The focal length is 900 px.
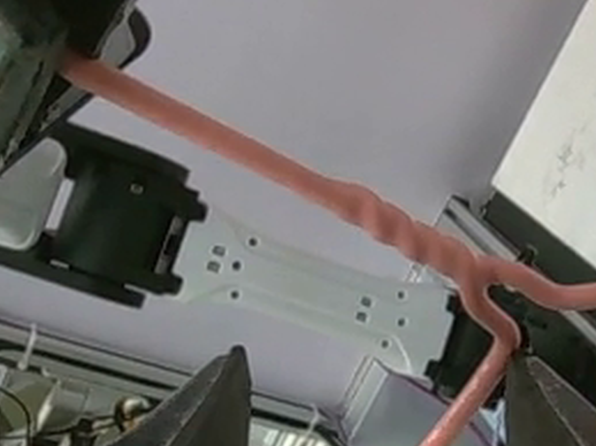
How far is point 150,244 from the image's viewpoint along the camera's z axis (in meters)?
0.545

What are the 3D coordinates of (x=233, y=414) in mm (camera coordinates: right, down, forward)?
(-9, 27, 129)

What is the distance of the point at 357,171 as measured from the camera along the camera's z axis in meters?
0.939

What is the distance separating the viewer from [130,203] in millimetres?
539

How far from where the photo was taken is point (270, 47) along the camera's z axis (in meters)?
0.869

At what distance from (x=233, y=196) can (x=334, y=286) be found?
0.340 m

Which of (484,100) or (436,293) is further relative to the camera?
(484,100)

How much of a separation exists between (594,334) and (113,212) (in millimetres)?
379

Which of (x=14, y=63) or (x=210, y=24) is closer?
(x=14, y=63)

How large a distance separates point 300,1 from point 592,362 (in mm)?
430

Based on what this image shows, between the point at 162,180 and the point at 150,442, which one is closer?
the point at 150,442

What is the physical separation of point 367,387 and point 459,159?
0.271m

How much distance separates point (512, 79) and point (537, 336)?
0.350 metres

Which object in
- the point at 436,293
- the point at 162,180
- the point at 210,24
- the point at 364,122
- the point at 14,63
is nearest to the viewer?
the point at 14,63

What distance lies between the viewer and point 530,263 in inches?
31.60

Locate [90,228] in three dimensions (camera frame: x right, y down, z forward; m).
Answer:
(-0.119, 0.004, 0.536)

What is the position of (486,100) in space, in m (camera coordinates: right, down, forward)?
(0.201, -0.130, 0.942)

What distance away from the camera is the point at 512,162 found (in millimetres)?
891

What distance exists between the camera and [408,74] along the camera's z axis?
912 mm

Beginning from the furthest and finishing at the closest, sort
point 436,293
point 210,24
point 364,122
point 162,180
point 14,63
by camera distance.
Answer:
1. point 364,122
2. point 210,24
3. point 436,293
4. point 162,180
5. point 14,63

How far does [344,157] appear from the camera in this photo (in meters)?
0.930

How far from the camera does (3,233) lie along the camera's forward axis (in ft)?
1.697

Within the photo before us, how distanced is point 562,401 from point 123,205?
446 mm
